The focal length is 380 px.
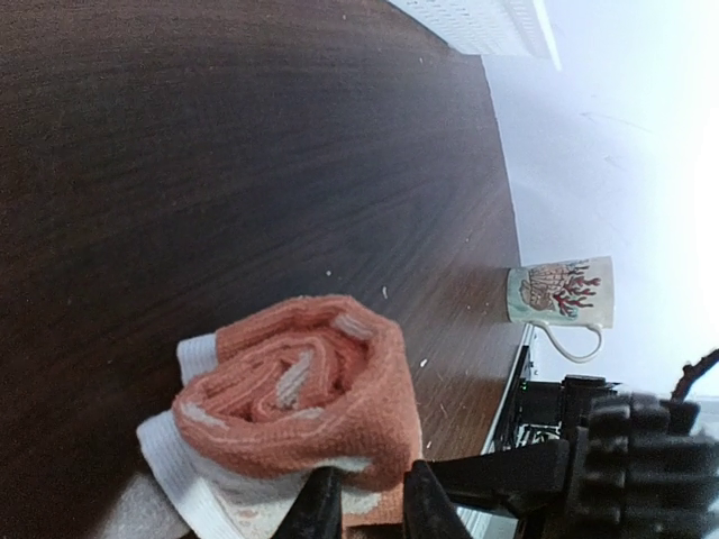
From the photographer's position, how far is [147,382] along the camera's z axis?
9.5 centimetres

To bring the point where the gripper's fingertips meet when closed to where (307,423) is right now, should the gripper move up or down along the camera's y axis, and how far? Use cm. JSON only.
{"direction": "up", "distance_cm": 2.3}

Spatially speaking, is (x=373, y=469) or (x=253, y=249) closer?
(x=373, y=469)

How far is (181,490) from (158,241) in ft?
0.232

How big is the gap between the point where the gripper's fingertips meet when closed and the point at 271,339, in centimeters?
4.6

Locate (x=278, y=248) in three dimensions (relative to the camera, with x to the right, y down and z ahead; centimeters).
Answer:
(-3.5, -1.2, 14.3)

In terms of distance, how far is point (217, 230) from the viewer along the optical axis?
0.119 metres

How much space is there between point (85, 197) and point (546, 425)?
1.730ft

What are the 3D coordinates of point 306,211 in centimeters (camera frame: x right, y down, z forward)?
(-2.7, -2.9, 15.7)

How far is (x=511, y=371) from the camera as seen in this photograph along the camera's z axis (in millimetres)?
486

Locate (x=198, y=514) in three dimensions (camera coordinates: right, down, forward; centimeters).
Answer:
(-4.7, 6.5, 8.4)

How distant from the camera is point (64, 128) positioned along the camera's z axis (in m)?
0.073

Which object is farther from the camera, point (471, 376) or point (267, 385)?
point (471, 376)

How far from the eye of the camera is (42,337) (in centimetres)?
7.0

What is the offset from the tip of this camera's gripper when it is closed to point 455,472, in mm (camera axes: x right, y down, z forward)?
(29, 14, 26)

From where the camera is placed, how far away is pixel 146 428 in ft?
0.286

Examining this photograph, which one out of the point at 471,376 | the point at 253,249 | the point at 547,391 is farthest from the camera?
the point at 547,391

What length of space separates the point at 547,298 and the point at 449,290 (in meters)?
0.205

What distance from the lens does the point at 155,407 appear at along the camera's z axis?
97 mm

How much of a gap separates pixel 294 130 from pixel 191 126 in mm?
51

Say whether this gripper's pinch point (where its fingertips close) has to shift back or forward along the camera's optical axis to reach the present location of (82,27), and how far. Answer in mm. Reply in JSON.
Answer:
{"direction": "back", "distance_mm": 22}

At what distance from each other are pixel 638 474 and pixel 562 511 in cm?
2.7

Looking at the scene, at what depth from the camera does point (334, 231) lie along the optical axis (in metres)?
0.172

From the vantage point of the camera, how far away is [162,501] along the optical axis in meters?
0.093

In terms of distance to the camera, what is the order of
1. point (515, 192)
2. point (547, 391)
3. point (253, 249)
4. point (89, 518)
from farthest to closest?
point (515, 192), point (547, 391), point (253, 249), point (89, 518)

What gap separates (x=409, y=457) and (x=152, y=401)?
0.076m

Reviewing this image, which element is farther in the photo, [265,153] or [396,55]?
[396,55]
